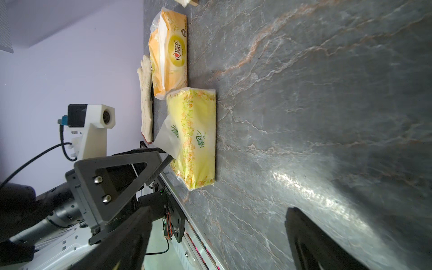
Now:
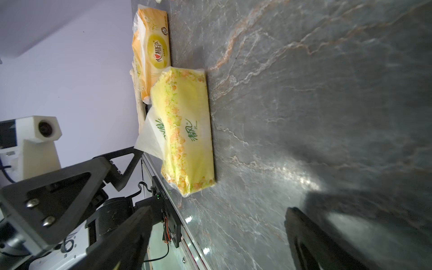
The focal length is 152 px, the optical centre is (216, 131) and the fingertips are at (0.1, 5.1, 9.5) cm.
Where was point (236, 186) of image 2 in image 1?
[252, 172]
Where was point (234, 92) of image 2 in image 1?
[255, 87]
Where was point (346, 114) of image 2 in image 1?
[358, 102]
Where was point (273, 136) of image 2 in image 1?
[292, 124]
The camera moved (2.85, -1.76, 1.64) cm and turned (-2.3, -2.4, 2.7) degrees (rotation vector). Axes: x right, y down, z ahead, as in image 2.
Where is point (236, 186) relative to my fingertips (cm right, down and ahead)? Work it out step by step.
In image 1: (252, 172)
Lens distortion: small
With the camera's turn undone = (252, 172) rotated by (2.3, 2.4, -2.7) degrees = (260, 164)
Disparity in x = 260 - 236 = 24 px
Pixels from centre = 260 - 216 = 44 px
Depth = (focal length · move right - pixels from centre · move ahead) / disparity = (152 · 2.85 - 44 · 1.64) / 24 = (433.2 - 72.16) / 24 = 361.04 / 24 = 15.0 cm
Right of the camera ≈ 1.9 cm
Down from the camera ≈ 5.1 cm
Offset = (right, down, depth) - fingertips = (1.9, 5.1, 15.0) - (0.1, 5.1, 9.5) = (1.8, 0.0, 5.5) cm
Between the fingers? no
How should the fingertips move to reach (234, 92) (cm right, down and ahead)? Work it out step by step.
In image 1: (255, 87)
Lens distortion: small
With the camera's turn undone = (255, 87) rotated by (2.3, 2.4, -2.7) degrees = (260, 78)
Disparity in x = 260 - 234 = 26 px
Pixels from centre = 260 - 216 = 44 px
Depth = (focal length · move right - pixels from centre · move ahead) / disparity = (152 · 2.85 - 44 · 1.64) / 26 = (433.2 - 72.16) / 26 = 361.04 / 26 = 13.9 cm
Right of the camera ≈ 1.6 cm
Down from the camera ≈ -3.4 cm
Offset = (right, down, depth) - fingertips = (1.6, -3.4, 13.9) - (0.1, 5.1, 9.5) = (1.5, -8.5, 4.4) cm
Between the fingers? no
